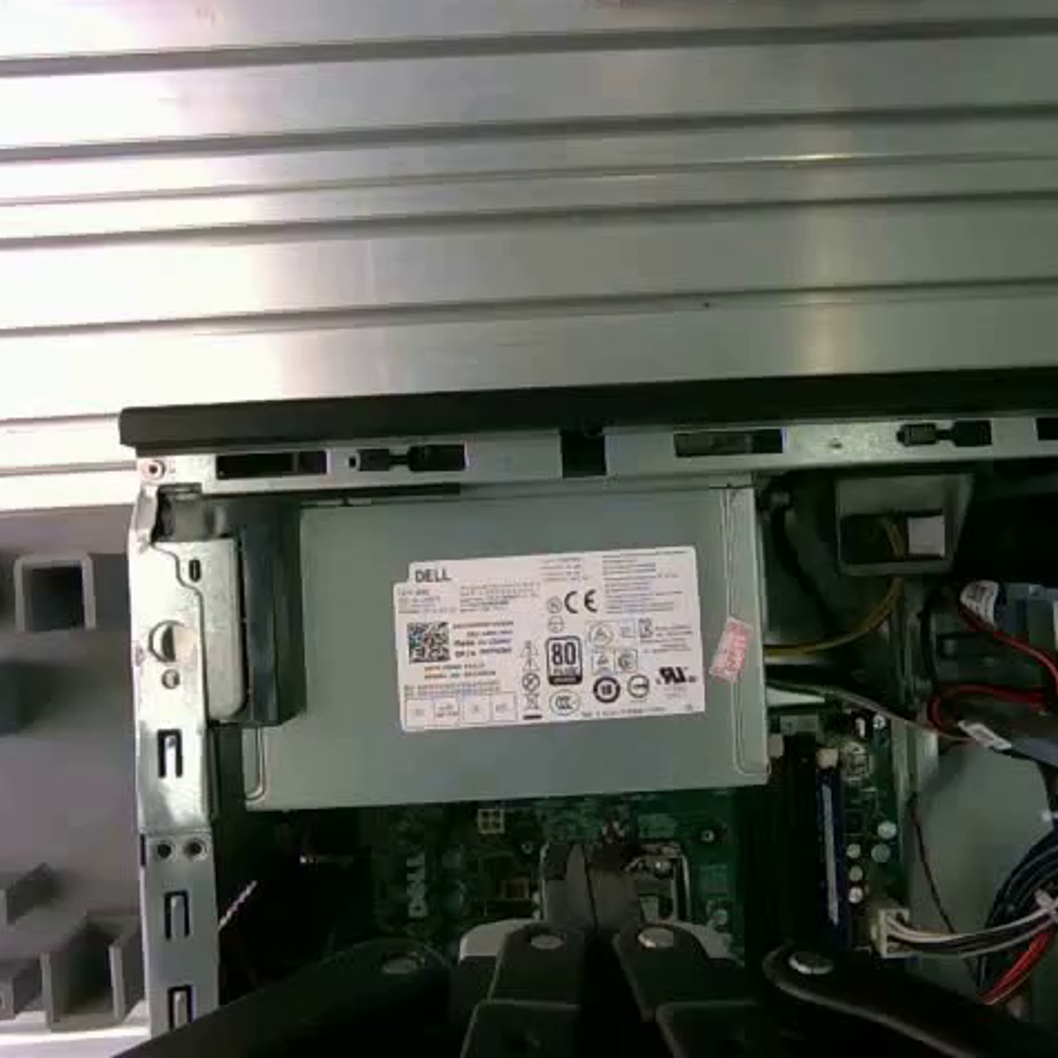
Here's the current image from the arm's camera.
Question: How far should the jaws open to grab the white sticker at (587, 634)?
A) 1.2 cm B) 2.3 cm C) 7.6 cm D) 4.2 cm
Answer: D

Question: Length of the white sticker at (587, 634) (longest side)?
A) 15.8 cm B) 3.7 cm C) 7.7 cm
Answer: C

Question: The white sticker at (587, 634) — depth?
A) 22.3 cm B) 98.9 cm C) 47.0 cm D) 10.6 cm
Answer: A

